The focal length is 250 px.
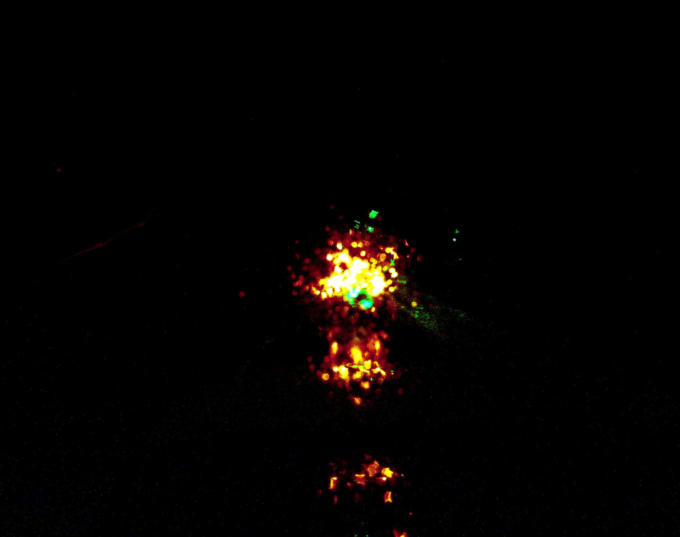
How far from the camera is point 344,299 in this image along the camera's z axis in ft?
26.6

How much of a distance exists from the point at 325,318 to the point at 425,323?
2866mm

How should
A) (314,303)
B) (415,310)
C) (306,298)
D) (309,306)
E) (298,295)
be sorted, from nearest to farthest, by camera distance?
1. (415,310)
2. (309,306)
3. (314,303)
4. (306,298)
5. (298,295)

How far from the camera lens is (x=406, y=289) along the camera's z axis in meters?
14.6

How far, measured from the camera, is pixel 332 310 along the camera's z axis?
8572 mm

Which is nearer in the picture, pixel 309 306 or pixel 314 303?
pixel 309 306

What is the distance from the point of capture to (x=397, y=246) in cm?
3069

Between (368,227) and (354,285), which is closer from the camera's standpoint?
(354,285)

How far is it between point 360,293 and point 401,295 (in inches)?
171

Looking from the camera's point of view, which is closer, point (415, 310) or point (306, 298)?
point (415, 310)

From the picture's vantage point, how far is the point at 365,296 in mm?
8068

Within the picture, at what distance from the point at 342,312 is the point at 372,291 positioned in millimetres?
1164

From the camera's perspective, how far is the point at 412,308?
831 centimetres

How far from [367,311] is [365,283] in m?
0.96

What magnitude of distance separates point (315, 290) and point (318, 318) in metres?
9.20

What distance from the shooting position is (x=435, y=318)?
6.80 m

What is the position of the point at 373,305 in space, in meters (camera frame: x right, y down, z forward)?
(0.93, 1.23, 8.28)

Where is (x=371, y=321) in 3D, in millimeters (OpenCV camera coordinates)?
(803, 1640, 7784)

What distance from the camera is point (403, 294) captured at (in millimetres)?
12195

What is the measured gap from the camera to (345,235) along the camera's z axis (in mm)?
54586

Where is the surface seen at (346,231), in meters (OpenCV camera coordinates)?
(0.46, -7.51, 54.47)

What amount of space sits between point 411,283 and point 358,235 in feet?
129

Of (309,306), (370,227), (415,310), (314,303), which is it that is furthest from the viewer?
(370,227)
